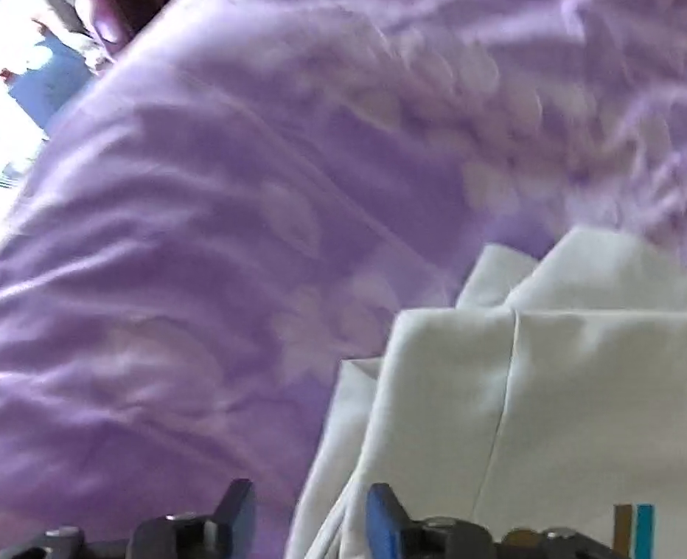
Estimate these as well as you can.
Prompt: Can you tell how far pixel (x=437, y=468) is from the camera? A rough figure will do.
Response: 8 inches

Prompt: Pixel (x=61, y=456) closer than pixel (x=440, y=190)? (Y/N)
Response: Y

Prompt: Locate the white T-shirt and estimate the distance from the camera (inches).
Response: (x=613, y=400), 8 inches

